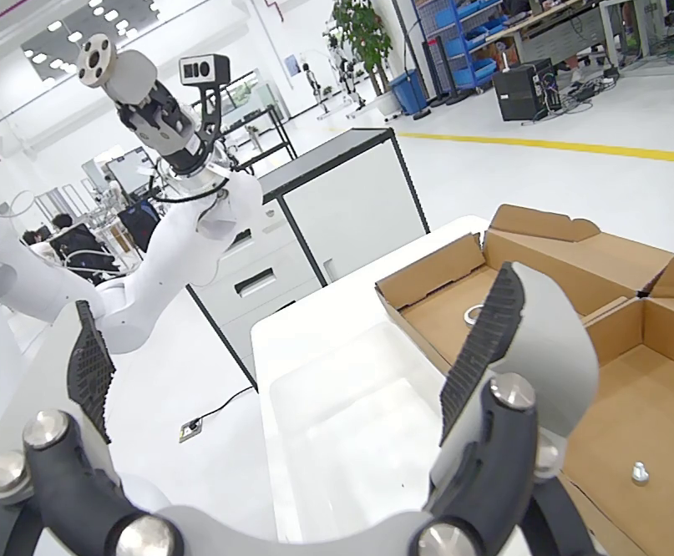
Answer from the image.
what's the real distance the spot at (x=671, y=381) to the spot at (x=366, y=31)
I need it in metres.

About 5.408 m.

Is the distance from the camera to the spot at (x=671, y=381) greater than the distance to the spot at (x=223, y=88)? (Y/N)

N.

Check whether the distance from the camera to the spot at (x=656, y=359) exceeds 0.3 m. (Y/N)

Y.

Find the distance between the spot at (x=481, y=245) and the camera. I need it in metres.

About 0.780 m.

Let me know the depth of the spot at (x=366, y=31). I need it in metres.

About 4.864 m.

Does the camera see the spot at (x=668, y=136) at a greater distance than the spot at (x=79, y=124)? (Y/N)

N.

